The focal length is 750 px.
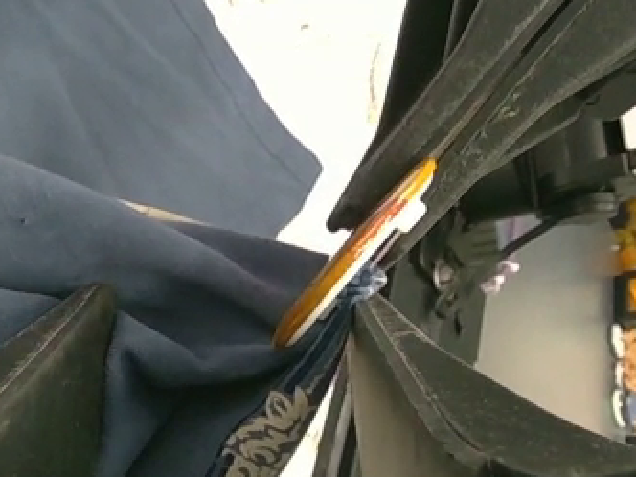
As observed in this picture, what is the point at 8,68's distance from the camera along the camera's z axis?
274 millimetres

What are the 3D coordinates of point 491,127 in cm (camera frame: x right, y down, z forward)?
(3.1, -2.0, 13.7)

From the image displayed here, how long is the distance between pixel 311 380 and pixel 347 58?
411mm

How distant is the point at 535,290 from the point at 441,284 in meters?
0.220

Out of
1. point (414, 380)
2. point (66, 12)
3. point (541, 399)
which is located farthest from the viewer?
point (541, 399)

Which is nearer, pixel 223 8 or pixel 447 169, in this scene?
pixel 447 169

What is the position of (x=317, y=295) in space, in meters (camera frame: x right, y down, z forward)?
(0.000, 0.010, 0.134)

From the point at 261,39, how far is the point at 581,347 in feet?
1.831

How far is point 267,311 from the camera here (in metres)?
0.145

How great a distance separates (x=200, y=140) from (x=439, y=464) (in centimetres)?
30.8

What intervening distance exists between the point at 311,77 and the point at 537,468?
0.422 m

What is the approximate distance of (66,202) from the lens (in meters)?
0.146

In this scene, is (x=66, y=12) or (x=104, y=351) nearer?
(x=104, y=351)

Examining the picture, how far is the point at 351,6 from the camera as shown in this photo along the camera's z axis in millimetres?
536

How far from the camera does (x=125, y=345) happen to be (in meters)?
0.136

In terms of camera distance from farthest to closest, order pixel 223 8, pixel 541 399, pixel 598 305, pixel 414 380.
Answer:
pixel 598 305 > pixel 541 399 > pixel 223 8 > pixel 414 380

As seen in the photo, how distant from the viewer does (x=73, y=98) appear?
0.302 meters

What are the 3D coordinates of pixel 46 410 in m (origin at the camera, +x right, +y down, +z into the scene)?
(-0.036, 0.023, 0.099)

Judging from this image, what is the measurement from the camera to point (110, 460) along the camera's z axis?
0.129m

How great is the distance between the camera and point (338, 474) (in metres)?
0.421

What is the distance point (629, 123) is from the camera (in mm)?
498

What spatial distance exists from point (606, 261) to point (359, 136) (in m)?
0.591

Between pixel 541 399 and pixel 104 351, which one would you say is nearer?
pixel 104 351
